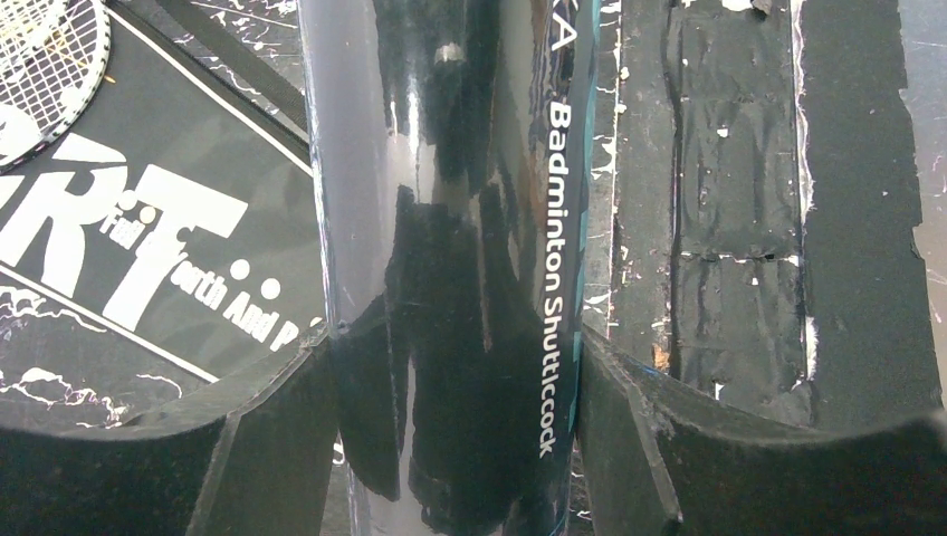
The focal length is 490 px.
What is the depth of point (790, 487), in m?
0.048
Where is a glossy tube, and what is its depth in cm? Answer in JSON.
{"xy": [451, 80], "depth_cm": 8.6}
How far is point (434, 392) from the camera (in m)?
0.101
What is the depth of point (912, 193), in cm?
25.3
